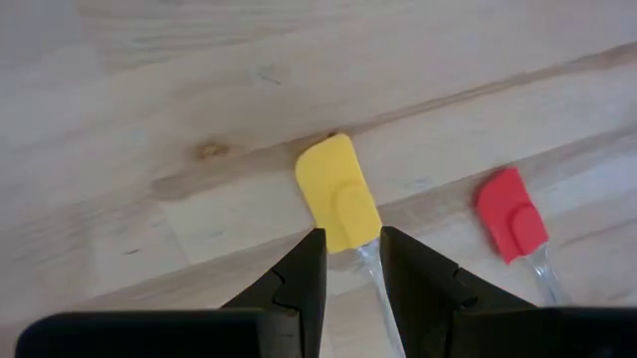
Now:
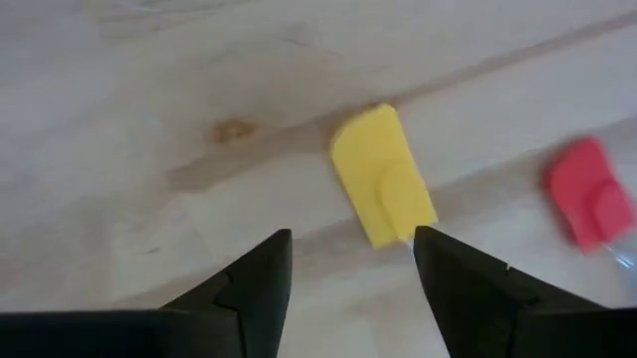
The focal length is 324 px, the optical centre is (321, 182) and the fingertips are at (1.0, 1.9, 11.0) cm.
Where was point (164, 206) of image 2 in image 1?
[145, 212]
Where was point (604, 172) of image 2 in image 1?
[523, 196]
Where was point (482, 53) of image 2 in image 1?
[425, 93]
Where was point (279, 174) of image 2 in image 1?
[249, 189]
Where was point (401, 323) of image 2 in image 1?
[354, 326]
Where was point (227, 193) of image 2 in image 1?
[203, 203]
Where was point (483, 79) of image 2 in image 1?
[425, 115]
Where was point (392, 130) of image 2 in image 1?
[347, 156]
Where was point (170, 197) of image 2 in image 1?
[151, 204]
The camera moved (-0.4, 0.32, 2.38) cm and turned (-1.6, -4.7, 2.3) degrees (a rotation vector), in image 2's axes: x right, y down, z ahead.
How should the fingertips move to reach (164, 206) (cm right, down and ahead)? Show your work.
Match in image 1: (145, 212)
Lens distortion: small
Corrected for the turn = (145, 212) rotated by (1.6, 4.7, -2.3) degrees = (179, 208)
Shift in x = 179 - 164 = 15 px
Pixels from centre = 179 - 321 = -142 px
Depth = (focal length × move right - pixels from centre × move ahead) / shift = (324 × (-0.4) - (-142) × 2.38) / 15 = (-129.6 - (-337.96)) / 15 = 208.36 / 15 = 13.9 cm
Right of the camera = (x - centre x) × depth / focal length = (164 - 321) × 13.9 / 324 = -6.7 cm
Down from the camera = (y - centre y) × depth / focal length = (206 - 182) × 13.9 / 324 = 1.0 cm
From the fingertips = (right, down, depth) - fingertips = (-6.7, 1.0, 13.9) - (1.0, 1.9, 11.0) = (-7.7, -0.9, 2.9) cm
Is that point where the fingertips would close? no
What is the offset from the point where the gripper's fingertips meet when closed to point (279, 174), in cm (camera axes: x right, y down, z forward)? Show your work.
Match in image 1: (249, 189)
Lens distortion: small
Corrected for the turn = (249, 189) rotated by (1.6, 4.7, -2.3) degrees = (277, 182)
Shift in y = 182 - 174 = 8 px, too small to triangulate
Depth ≈ 13.8 cm
Right of the camera = (x - centre x) × depth / focal length = (279 - 321) × 13.8 / 324 = -1.8 cm
Down from the camera = (y - centre y) × depth / focal length = (174 - 182) × 13.8 / 324 = -0.3 cm
From the fingertips = (right, down, depth) - fingertips = (-1.8, -0.3, 13.8) - (1.0, 1.9, 11.0) = (-2.8, -2.2, 2.8) cm
Is that point where the fingertips would close? no
